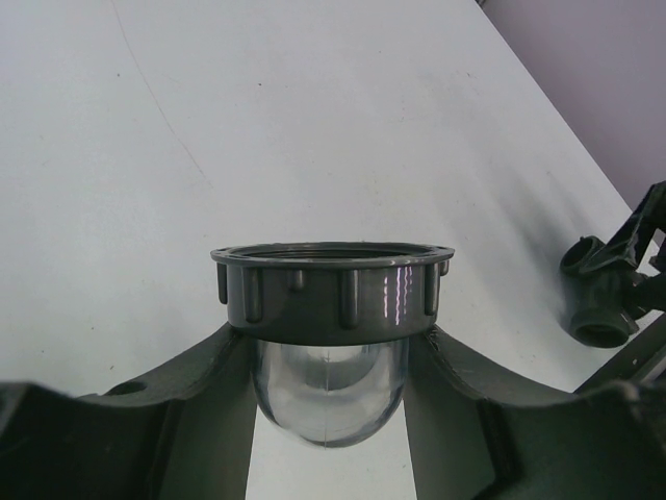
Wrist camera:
<question>What's the camera's distance to the spot at pixel (113, 201)?</question>
<answer>approximately 35.2 cm</answer>
<question>Depth-wise, which is further back, the spot at pixel (406, 42) or the spot at pixel (411, 143)?</question>
<answer>the spot at pixel (406, 42)</answer>
<question>Verify: the spot at pixel (471, 257) has smaller depth from the camera than the spot at pixel (49, 226). True or false?</question>
<answer>false</answer>
<question>Need to know if the spot at pixel (49, 34) is further from the camera than the spot at pixel (492, 103). True or false?</question>
<answer>false</answer>
<question>Calculate the distance from the spot at pixel (113, 201) to the spot at pixel (492, 103).</question>
<answer>approximately 57.1 cm</answer>
<question>Determine the distance from the spot at pixel (411, 143) to the spot at pixel (471, 257).</question>
<answer>approximately 16.9 cm</answer>
